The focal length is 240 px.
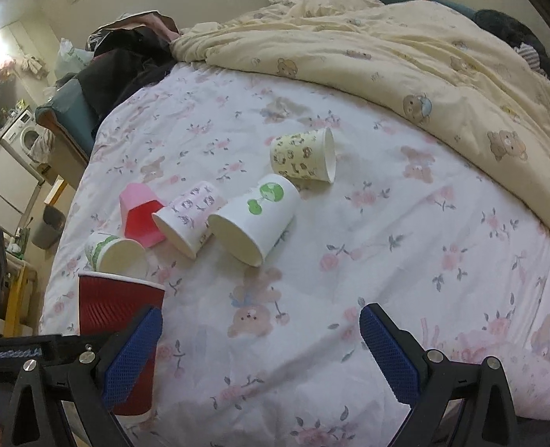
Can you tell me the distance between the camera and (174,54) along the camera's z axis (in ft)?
2.55

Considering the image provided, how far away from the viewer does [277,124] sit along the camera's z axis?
0.39 meters

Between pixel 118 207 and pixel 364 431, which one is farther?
pixel 118 207

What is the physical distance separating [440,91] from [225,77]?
50.3 cm

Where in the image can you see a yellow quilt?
[407, 52]

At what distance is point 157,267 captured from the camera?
0.28 m

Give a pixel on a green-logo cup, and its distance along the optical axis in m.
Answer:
(255, 222), 0.211 m

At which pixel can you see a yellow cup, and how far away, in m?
(304, 156), 0.267 m

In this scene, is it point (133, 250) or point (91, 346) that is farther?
point (133, 250)

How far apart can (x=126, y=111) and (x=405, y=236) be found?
28.53 inches

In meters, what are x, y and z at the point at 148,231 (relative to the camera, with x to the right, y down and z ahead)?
(-0.156, 0.008, 0.268)

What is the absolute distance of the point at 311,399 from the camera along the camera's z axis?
158mm

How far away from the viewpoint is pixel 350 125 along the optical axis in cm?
33.4

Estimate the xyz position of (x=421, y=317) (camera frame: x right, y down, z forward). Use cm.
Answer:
(13.4, 8.2, 17.6)

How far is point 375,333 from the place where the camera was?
9.3 cm

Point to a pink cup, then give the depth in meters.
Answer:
(140, 214), 0.253 meters

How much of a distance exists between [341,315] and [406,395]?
0.461ft

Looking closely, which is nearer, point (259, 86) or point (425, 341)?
point (425, 341)

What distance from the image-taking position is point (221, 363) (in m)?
0.19

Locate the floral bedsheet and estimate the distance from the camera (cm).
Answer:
[388, 232], 23.8 cm

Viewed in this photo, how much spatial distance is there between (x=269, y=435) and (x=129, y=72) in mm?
1173

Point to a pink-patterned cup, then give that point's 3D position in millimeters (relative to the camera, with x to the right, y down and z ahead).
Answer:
(188, 218), at (-89, -6, 238)

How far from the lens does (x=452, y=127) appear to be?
0.26 metres
